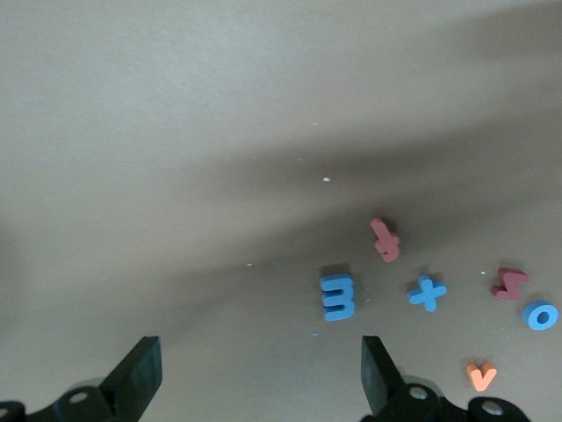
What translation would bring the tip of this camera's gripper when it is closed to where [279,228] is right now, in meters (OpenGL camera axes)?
(0.007, 0.053, -0.086)

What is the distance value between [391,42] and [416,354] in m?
0.246

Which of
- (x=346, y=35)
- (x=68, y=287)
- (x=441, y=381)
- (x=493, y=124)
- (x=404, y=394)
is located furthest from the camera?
(x=441, y=381)

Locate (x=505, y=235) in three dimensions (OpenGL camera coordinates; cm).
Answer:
(17.2, -1.6, -26.1)

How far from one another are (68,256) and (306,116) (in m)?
0.200

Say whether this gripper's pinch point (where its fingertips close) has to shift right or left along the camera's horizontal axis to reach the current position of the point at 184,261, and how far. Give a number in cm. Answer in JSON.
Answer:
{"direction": "left", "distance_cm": 6.3}

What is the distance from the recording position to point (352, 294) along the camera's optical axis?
10.29 inches

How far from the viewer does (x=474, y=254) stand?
0.265m

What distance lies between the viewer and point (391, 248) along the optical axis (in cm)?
25.2

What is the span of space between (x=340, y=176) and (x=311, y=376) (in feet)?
0.573

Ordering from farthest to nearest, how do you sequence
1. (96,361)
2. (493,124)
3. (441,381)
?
(441,381) > (96,361) > (493,124)

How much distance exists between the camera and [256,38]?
0.694 feet

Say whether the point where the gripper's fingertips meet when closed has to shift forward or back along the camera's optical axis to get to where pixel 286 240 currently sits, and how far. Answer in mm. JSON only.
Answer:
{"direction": "forward", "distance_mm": 89}

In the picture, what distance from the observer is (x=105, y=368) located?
0.279 meters

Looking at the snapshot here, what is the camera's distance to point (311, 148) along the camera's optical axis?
23.4cm

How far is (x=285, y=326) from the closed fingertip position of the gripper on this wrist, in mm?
115

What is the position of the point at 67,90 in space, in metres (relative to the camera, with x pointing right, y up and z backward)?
(-0.138, 0.079, -0.215)

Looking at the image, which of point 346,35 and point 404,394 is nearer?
point 404,394

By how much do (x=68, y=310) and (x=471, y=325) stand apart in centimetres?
32.6

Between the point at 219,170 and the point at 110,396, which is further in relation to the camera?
the point at 219,170

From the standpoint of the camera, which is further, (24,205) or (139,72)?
(24,205)

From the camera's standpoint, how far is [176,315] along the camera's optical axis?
0.267 meters

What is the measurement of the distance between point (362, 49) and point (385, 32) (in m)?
0.018

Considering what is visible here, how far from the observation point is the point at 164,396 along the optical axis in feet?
0.952

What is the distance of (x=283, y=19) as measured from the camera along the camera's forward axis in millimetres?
209

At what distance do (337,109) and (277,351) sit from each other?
7.71 inches

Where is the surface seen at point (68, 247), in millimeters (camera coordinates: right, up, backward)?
(-157, -24, -246)
